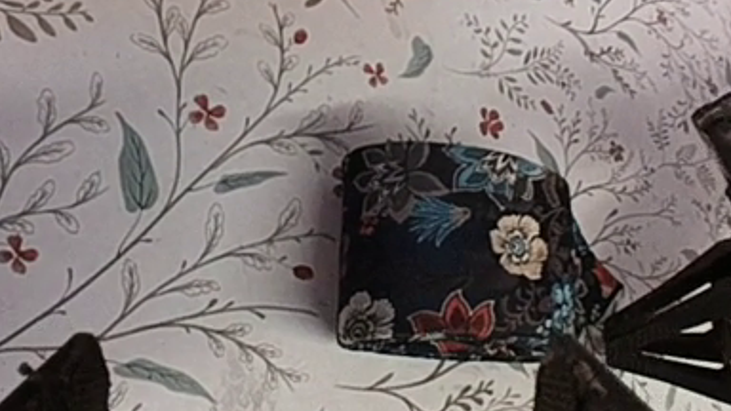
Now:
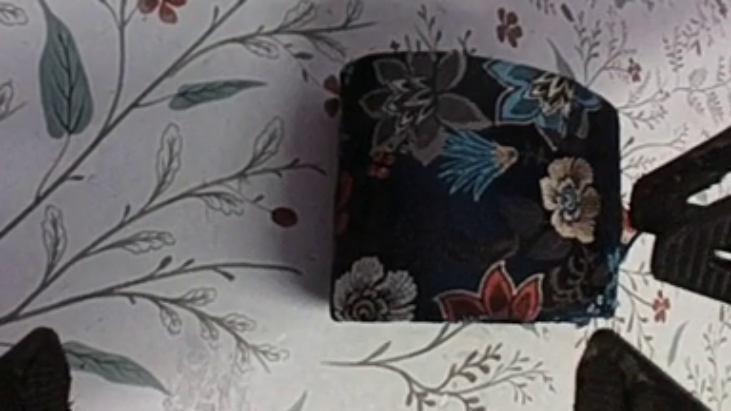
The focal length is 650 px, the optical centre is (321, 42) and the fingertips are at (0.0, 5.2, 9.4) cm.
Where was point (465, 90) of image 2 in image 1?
[429, 168]
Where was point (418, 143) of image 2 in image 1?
[394, 208]
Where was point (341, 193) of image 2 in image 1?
[343, 250]
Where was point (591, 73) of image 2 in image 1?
[571, 156]
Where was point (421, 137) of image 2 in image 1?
[396, 203]
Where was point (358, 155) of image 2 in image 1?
[353, 219]
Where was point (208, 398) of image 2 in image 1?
[245, 407]
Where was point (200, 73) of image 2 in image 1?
[237, 166]
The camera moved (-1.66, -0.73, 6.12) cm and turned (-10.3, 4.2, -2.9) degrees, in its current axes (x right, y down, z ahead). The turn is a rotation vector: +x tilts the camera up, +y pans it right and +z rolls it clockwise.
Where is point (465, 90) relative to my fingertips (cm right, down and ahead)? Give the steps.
Match in image 1: (429, 168)
Lens distortion: small
Corrected for the turn = (429, 168) rotated by (10.3, -4.2, 2.9) degrees = (375, 53)
Shift in x = 375 - 465 = -90 px
Pixels from centre = 375 - 321 = 54 px
Depth = (focal length * move right - pixels from centre * move ahead) / shift = (650 * (-1.66) - 54 * 6.12) / (-90) = (-1079 - 330.48) / (-90) = -1409.48 / (-90) = 15.7 cm
Right of the camera = (x - centre x) * depth / focal length = (465 - 321) * 15.7 / 650 = 3.5 cm
Down from the camera = (y - centre y) * depth / focal length = (90 - 42) * 15.7 / 650 = 1.2 cm
From the fingertips = (right, down, depth) - fingertips = (3.5, 1.2, 15.7) - (0.0, 5.2, 9.4) = (3.5, -4.0, 6.3) cm
Between the fingers? no
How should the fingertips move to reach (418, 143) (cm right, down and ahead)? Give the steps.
Match in image 1: (394, 208)
Lens distortion: small
Corrected for the turn = (394, 208) rotated by (10.3, -4.2, 2.9) degrees = (339, 89)
Shift in x = 339 - 418 = -79 px
Pixels from centre = 339 - 321 = 18 px
Depth = (focal length * move right - pixels from centre * move ahead) / shift = (650 * (-1.66) - 18 * 6.12) / (-79) = (-1079 - 110.16) / (-79) = -1189.16 / (-79) = 15.1 cm
Right of the camera = (x - centre x) * depth / focal length = (418 - 321) * 15.1 / 650 = 2.3 cm
Down from the camera = (y - centre y) * depth / focal length = (143 - 42) * 15.1 / 650 = 2.3 cm
From the fingertips = (right, down, depth) - fingertips = (2.3, 2.3, 15.1) - (0.0, 5.2, 9.4) = (2.3, -2.9, 5.7) cm
Between the fingers? no
